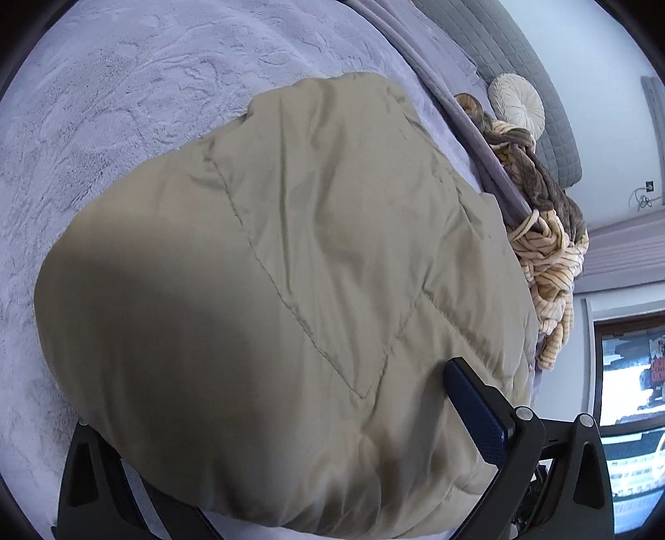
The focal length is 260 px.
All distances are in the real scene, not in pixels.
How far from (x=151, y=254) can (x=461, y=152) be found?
18.74 inches

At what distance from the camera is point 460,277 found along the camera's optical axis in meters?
0.129

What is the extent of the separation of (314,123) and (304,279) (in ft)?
0.250

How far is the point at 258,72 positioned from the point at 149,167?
9.9 cm

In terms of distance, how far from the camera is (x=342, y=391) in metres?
0.088

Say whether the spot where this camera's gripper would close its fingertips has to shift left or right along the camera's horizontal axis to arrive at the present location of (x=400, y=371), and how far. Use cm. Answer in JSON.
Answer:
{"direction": "right", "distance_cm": 2.8}

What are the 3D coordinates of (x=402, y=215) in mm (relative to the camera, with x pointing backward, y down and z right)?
(-118, -33, 33)

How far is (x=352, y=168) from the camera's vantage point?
10.6 centimetres

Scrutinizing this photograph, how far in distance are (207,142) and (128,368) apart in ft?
0.277

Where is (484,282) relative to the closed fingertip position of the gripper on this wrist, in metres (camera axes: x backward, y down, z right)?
(-0.001, -0.035, 0.087)

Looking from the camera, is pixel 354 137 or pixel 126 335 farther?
pixel 354 137

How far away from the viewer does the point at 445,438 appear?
10.1 centimetres

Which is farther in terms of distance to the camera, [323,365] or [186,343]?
[323,365]

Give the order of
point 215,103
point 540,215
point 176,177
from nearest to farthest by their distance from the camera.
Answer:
1. point 176,177
2. point 215,103
3. point 540,215

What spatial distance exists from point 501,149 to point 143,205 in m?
0.561

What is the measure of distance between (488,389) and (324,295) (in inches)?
2.86

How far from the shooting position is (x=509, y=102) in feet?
2.375

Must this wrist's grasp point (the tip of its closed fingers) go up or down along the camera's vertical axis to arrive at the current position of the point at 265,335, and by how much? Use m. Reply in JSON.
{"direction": "up", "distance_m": 0.019}

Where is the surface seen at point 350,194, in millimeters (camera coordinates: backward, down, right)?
(-103, -37, 7)

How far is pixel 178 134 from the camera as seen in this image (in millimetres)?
82

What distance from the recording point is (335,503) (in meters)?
0.072

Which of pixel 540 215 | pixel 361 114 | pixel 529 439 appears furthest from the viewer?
pixel 540 215

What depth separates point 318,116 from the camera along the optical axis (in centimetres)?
10.6

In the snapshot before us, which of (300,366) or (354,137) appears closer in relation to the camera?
(300,366)

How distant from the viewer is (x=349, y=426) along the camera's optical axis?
0.087 m

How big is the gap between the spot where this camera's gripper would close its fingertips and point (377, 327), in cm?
3.7

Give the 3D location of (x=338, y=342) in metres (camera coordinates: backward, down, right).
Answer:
(-0.092, 0.022, 0.001)
